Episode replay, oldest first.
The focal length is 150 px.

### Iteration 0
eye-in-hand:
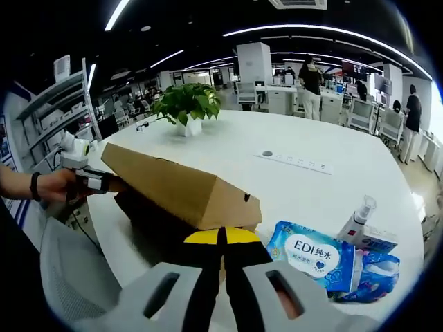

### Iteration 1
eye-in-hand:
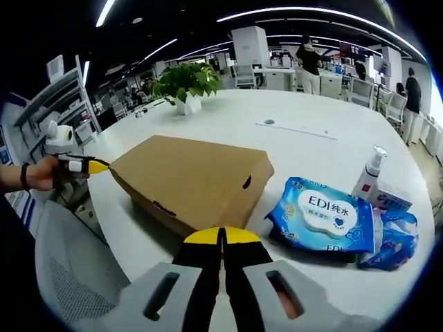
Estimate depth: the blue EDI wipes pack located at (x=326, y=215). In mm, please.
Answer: 161 mm
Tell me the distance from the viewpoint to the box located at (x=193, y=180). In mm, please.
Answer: 181 mm
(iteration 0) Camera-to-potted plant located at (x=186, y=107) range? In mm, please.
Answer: 652 mm
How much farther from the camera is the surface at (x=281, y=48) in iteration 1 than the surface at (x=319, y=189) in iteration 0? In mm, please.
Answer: 3892 mm
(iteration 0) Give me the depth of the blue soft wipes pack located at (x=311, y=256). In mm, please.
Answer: 169 mm
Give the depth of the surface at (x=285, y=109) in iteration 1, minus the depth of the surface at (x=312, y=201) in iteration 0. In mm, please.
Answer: 271 mm
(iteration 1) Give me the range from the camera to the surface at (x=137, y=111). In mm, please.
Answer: 1387 mm
